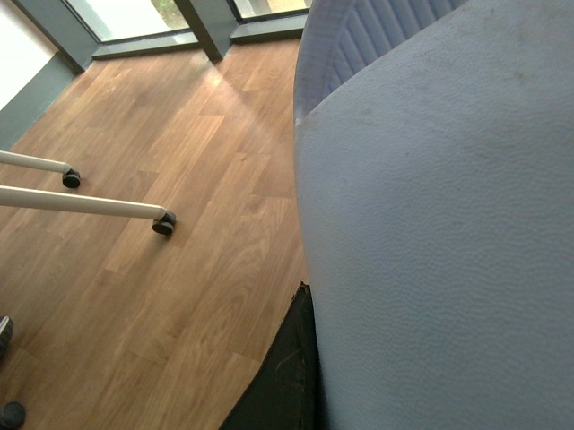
pixel (198, 362) distance from viewpoint: 647 mm
farther object (pixel (41, 390) | pixel (92, 167)): pixel (92, 167)
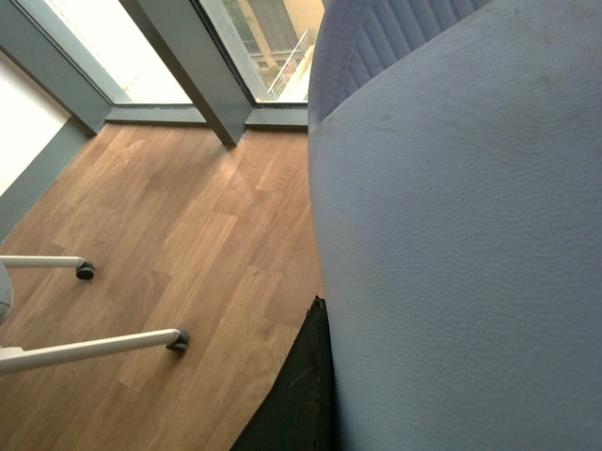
pixel (96, 421) distance from viewpoint: 831 mm
farther object (pixel (175, 265) | pixel (118, 144)): pixel (118, 144)
